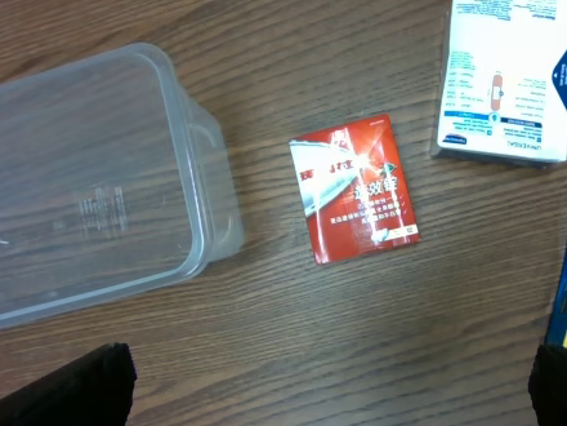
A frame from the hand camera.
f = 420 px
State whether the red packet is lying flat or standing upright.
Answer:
Lying flat
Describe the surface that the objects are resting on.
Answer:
The objects are resting on a brown wood-grain surface.
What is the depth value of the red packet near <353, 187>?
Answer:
27.2 cm
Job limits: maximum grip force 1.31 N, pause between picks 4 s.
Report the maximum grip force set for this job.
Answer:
The maximum grip force is 1.31 N.
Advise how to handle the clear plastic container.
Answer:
Grip its rim gently, without squeezing hard
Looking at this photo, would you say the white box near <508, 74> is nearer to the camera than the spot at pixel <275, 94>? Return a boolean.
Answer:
true
